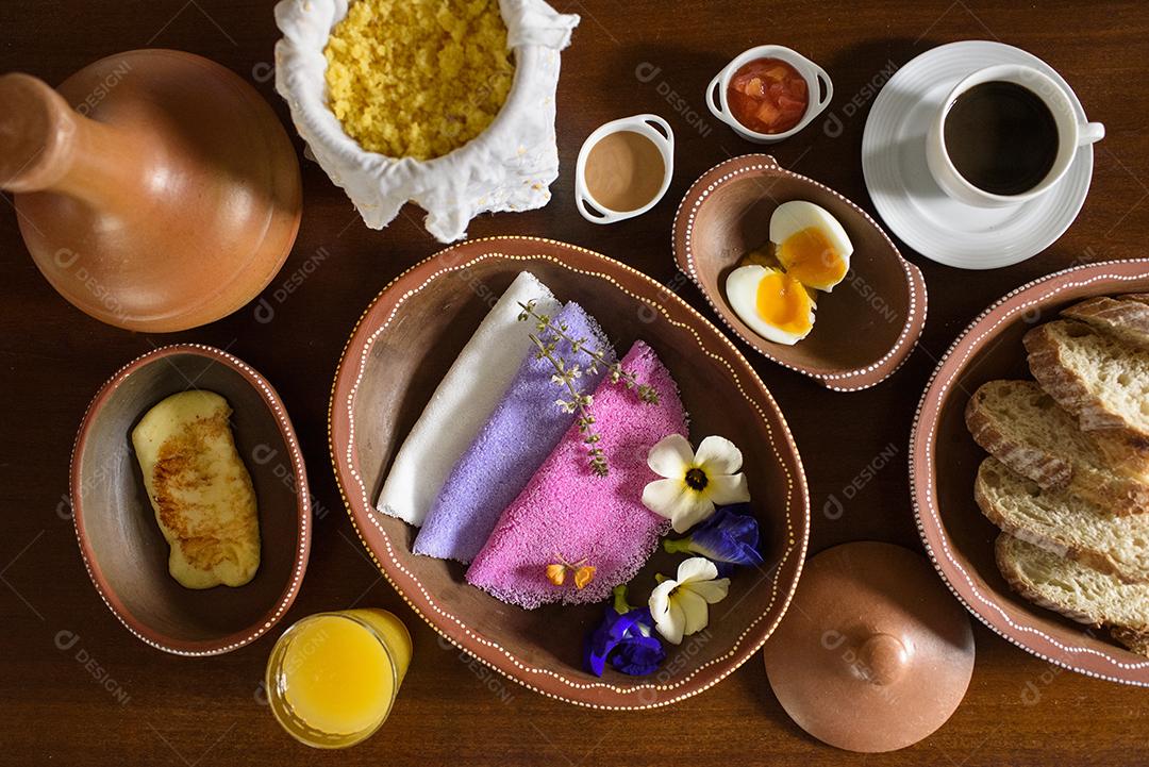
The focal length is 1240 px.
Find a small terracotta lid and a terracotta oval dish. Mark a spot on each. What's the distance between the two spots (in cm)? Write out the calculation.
Small terracotta lid: pixel (871, 649), depth: about 75.5 cm
Terracotta oval dish: pixel (627, 317), depth: about 81.7 cm
Offset across the image: about 25.3 cm
Depth offset = 81.7 - 75.5 = 6.2 cm
Distance = sqrt(offset across the image^2 + depth offset^2) = sqrt(25.3^2 + 6.2^2) = 26.0 cm
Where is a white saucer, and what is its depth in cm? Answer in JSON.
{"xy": [923, 194], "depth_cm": 80.2}
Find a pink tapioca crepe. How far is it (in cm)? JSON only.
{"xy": [586, 500], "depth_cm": 80.5}
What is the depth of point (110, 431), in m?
0.823
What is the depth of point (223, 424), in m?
0.828
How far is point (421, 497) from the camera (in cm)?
82.2
